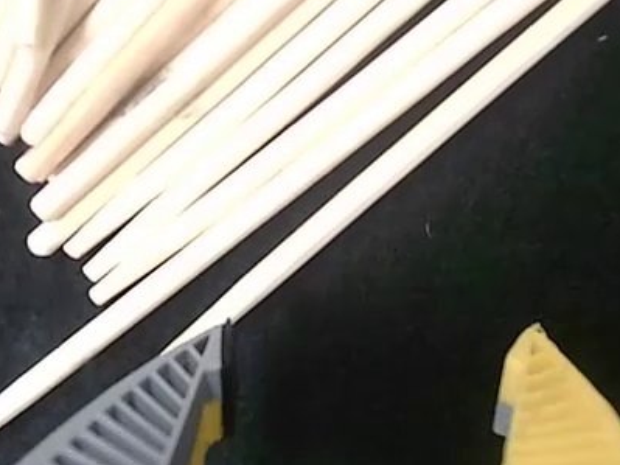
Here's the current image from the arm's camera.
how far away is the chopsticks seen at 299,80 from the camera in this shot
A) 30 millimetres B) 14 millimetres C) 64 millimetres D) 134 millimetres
D)
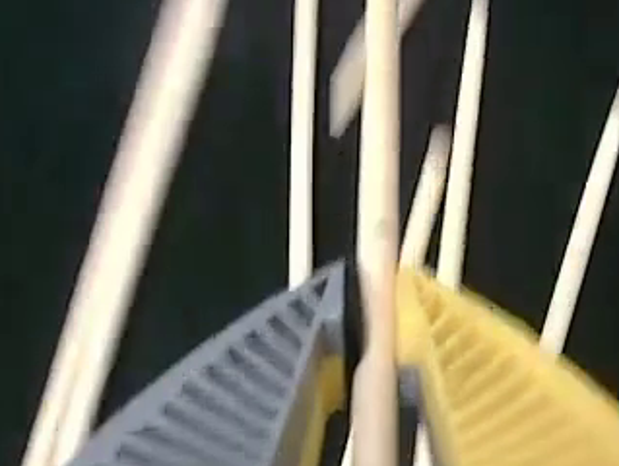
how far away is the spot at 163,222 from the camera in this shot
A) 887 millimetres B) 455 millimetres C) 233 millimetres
C)
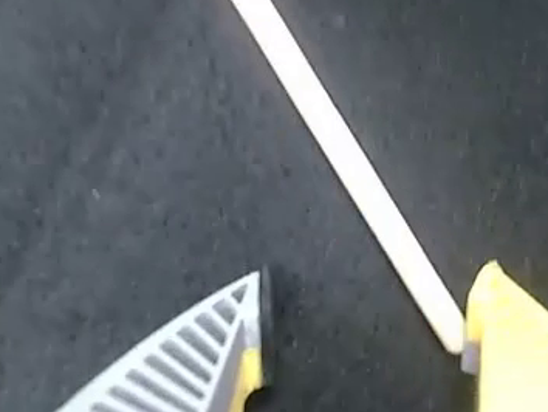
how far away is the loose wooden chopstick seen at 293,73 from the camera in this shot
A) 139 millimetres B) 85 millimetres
A)
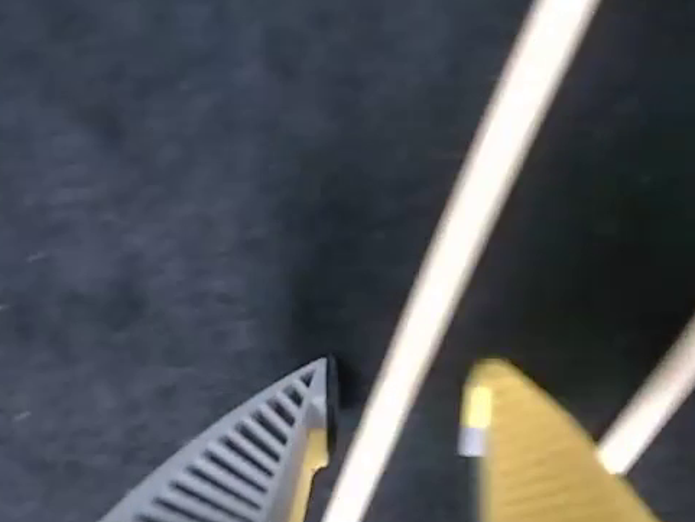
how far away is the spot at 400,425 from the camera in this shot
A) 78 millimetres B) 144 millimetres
B)
